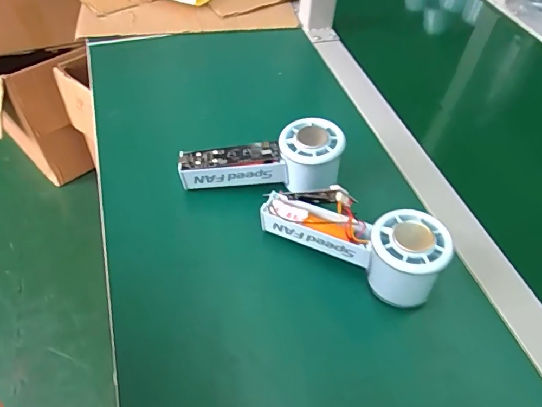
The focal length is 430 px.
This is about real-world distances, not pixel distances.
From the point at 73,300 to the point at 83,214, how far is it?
0.979 feet

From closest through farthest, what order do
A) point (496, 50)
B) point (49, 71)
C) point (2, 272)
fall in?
point (496, 50) < point (49, 71) < point (2, 272)

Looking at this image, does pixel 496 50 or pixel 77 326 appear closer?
pixel 496 50

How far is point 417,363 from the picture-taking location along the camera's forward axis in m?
0.35

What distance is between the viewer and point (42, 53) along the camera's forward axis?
1.12 meters

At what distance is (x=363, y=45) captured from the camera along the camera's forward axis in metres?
1.01

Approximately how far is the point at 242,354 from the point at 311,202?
0.883 feet

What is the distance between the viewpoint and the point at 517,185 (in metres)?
0.82

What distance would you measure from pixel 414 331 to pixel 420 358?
2.2 cm

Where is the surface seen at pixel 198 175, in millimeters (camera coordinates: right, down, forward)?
(-68, -26, 399)

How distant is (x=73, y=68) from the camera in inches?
40.39

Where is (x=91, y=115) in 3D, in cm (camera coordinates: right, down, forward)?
(-45.9, -22.6, 109.3)

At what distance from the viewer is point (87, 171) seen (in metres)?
1.30

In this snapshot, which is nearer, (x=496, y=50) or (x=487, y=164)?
(x=496, y=50)

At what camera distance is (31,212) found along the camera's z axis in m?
1.30

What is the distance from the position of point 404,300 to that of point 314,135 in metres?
0.16

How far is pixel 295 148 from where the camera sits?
0.38m

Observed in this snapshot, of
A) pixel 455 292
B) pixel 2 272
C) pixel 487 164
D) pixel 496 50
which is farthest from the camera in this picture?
pixel 2 272

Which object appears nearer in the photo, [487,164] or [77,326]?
[487,164]

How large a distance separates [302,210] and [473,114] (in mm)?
629

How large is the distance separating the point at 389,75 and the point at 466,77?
0.25m

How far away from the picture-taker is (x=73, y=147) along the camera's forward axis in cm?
121.2

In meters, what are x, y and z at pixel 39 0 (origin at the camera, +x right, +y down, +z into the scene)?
(-0.559, -0.489, 1.027)
